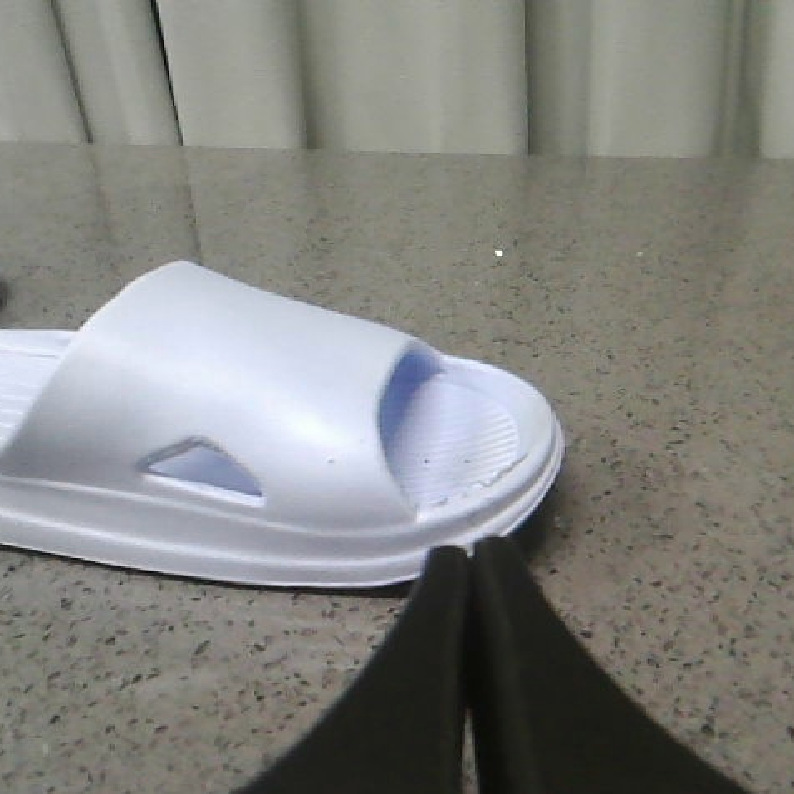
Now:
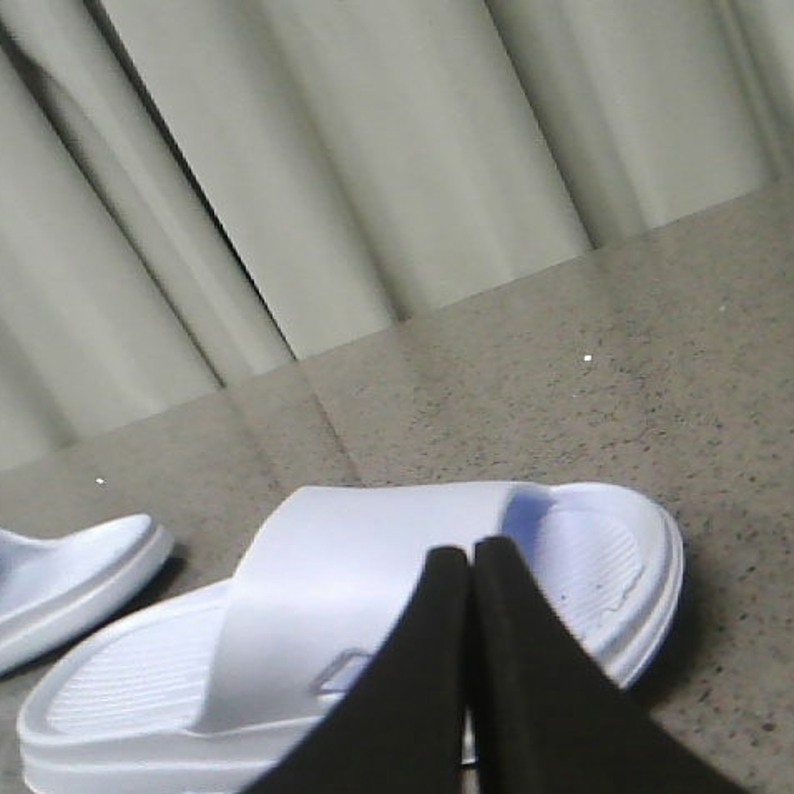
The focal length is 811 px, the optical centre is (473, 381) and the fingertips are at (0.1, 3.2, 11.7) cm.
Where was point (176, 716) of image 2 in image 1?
out of view
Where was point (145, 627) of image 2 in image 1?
out of view
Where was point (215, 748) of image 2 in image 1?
[3, 492]
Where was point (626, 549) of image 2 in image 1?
[505, 436]
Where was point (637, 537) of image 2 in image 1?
[520, 428]
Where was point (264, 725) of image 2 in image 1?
[70, 485]
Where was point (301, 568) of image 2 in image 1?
[165, 339]
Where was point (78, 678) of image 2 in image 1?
out of view
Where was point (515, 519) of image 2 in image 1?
[403, 372]
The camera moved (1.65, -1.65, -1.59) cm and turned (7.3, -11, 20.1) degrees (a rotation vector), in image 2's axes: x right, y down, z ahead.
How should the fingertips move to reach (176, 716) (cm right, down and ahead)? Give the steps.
Match in image 1: out of view, so can't triangulate
Depth by eye ≈ 25.3 cm
Right of the camera ≈ -9.1 cm
Down from the camera ≈ 10.3 cm
From the fingertips = (right, down, depth) − fingertips = (-9.1, 10.3, 25.3) − (0.1, 3.2, 11.7) = (-9.2, 7.1, 13.6) cm
If I closed now, would that point be between the fingertips? no
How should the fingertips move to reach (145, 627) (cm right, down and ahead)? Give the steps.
Match in image 1: out of view, so can't triangulate
Depth by eye ≈ 31.6 cm
Right of the camera ≈ -12.6 cm
Down from the camera ≈ 9.5 cm
From the fingertips = (right, down, depth) − fingertips = (-12.6, 9.5, 31.6) − (0.1, 3.2, 11.7) = (-12.7, 6.3, 19.9) cm
If I closed now, would that point be between the fingertips? no
